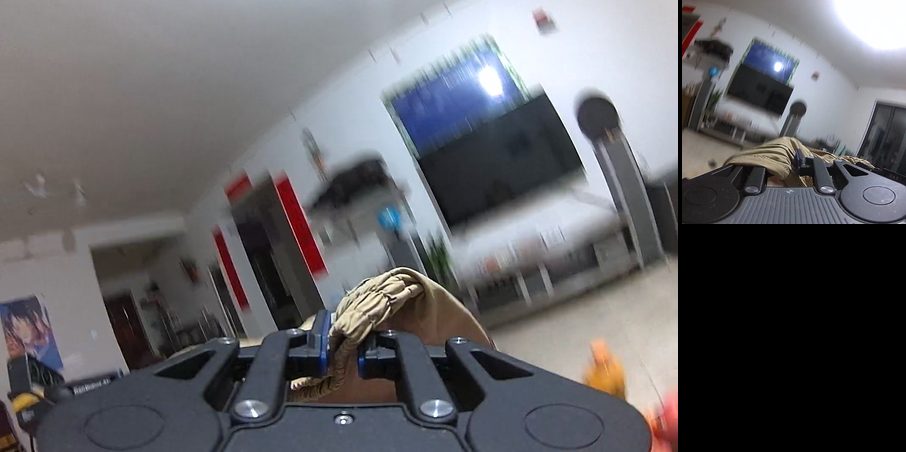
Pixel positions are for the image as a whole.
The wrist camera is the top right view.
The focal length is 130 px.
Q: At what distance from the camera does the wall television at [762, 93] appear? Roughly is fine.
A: 2.4 metres
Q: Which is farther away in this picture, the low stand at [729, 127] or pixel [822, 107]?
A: pixel [822, 107]
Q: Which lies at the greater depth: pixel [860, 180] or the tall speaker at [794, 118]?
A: the tall speaker at [794, 118]
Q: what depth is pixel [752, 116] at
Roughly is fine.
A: 2.4 metres
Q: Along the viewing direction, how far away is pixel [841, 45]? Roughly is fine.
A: 2.4 metres
